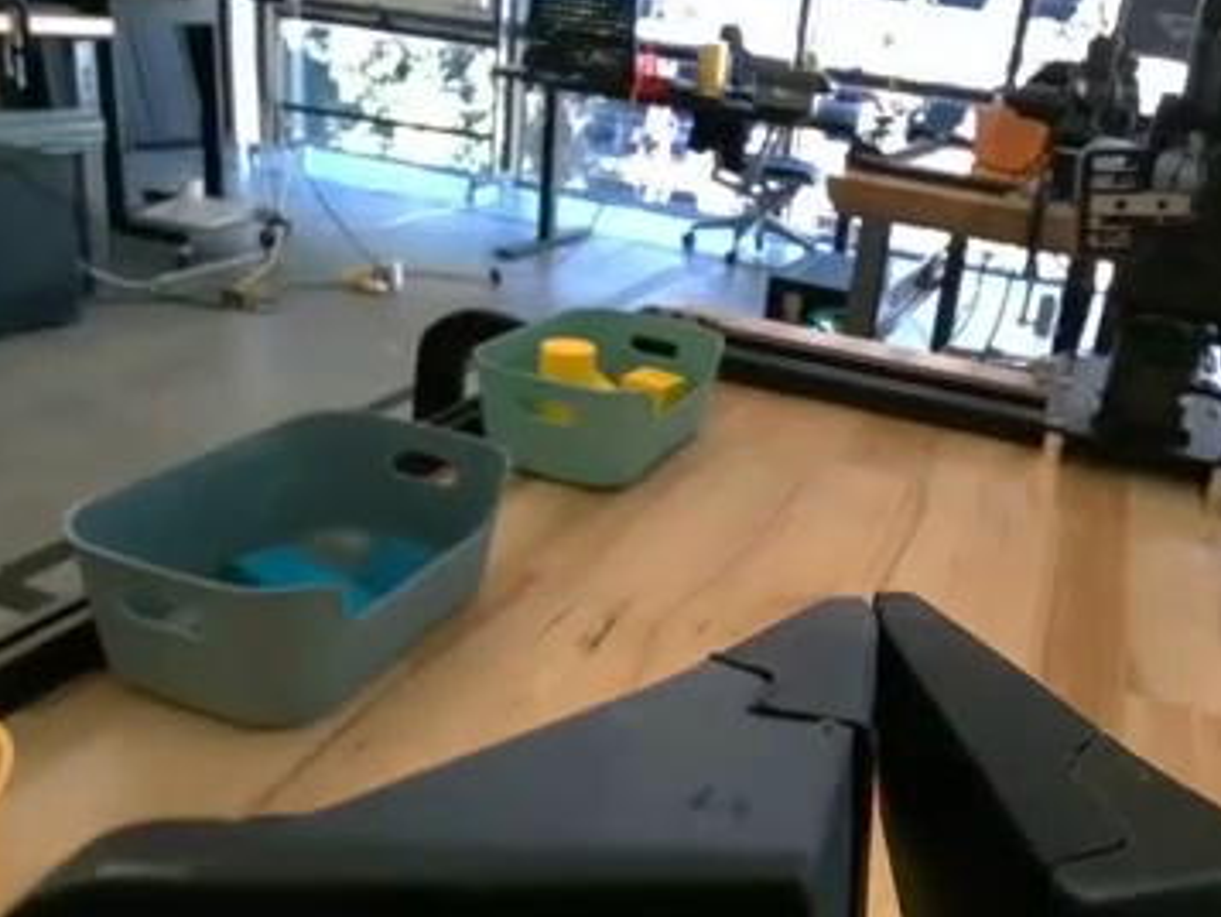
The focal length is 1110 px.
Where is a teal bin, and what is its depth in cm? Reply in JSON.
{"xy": [247, 641], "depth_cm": 35.0}
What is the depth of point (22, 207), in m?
3.077
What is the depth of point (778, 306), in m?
2.877
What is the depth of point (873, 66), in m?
4.337
